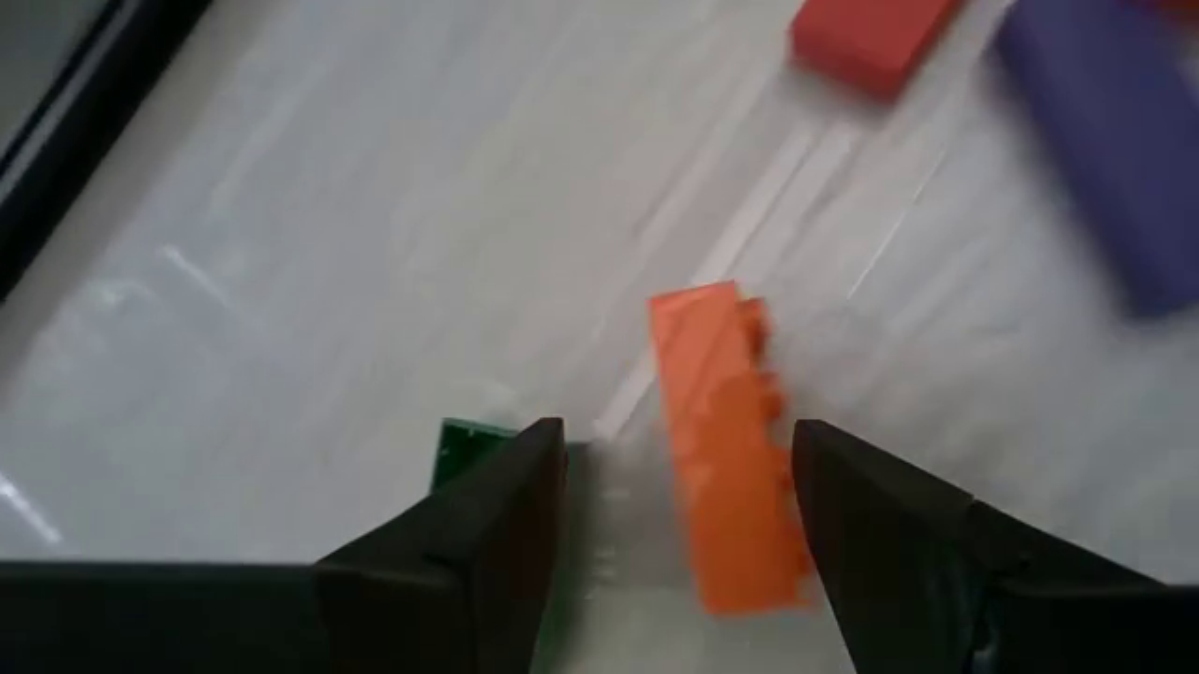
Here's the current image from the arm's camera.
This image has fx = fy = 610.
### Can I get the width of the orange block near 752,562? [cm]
Around 1.9 cm across.

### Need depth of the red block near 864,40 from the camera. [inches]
It's roughly 5.5 in from the lens.

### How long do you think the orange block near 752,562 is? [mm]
63 mm or so.

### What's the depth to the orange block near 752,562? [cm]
Its depth is about 11.4 cm.

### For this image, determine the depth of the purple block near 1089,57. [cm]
Somewhere near 12.7 cm.

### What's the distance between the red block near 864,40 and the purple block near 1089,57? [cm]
Roughly 4.5 cm in a straight line.

